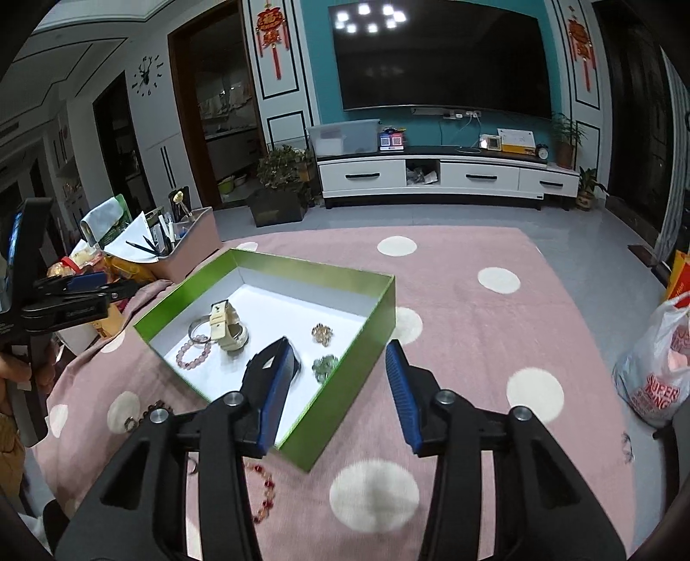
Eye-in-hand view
distance from the surface at (201, 215) to the surface at (537, 259) is roughly 69 cm
The surface at (179, 126) has a depth from the camera of 196 cm.
A string stretched from the surface at (179, 126) to the surface at (344, 110) would measure 168 cm.
